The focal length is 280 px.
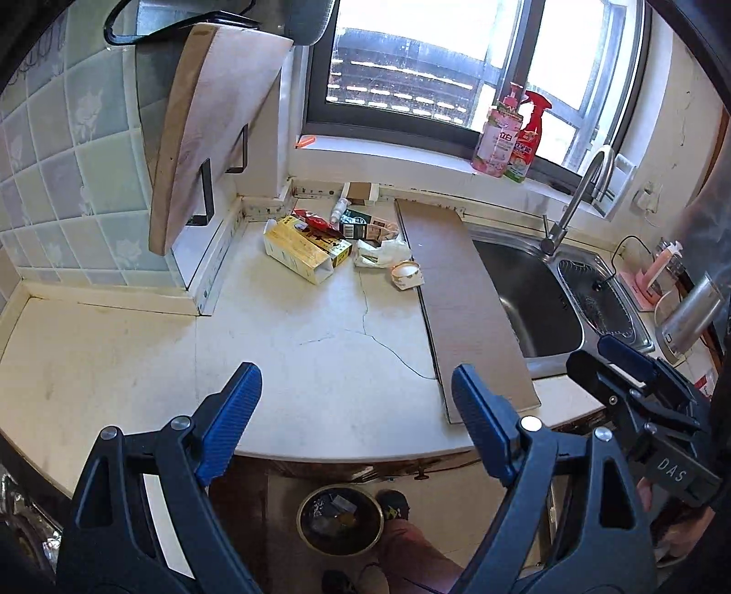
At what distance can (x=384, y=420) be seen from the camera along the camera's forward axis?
357 mm

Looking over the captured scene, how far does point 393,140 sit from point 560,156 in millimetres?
671

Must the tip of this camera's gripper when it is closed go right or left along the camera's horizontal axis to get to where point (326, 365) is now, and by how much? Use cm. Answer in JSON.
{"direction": "left", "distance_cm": 4.9}

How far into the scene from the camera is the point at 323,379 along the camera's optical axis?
0.386 metres

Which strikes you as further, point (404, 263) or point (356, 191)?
point (356, 191)

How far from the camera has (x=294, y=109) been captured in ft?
1.730

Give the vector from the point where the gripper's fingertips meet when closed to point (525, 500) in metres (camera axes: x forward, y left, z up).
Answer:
(-0.086, -0.040, -0.016)

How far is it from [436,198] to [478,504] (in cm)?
124.8

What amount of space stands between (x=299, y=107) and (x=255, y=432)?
0.661 m

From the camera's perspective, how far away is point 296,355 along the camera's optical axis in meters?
0.406

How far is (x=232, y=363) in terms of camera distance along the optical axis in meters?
0.378

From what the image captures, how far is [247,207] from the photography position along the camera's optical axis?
601 millimetres

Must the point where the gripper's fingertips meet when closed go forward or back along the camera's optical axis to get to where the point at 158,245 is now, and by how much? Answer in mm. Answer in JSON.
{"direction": "forward", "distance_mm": 114}

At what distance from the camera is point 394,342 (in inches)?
17.69

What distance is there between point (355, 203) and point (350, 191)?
0.114 ft

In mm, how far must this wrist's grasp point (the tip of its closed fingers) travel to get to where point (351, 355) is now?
298

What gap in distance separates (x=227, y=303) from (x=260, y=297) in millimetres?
59

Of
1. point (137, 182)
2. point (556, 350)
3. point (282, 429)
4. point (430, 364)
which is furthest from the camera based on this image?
point (556, 350)

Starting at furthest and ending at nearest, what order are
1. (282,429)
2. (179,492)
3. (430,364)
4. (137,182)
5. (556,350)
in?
(556,350) → (430,364) → (282,429) → (137,182) → (179,492)

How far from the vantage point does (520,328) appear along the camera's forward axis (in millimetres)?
804

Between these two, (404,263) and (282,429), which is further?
(404,263)

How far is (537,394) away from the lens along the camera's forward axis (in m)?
0.410

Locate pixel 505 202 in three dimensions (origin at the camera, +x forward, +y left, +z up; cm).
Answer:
(76.6, -44.9, 26.5)

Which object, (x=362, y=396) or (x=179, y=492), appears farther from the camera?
(x=362, y=396)

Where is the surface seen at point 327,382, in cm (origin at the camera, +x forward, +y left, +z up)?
(38.5, 4.7, -13.4)

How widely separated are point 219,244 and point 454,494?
1.250m

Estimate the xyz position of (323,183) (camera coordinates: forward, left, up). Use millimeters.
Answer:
(703, 97, 274)
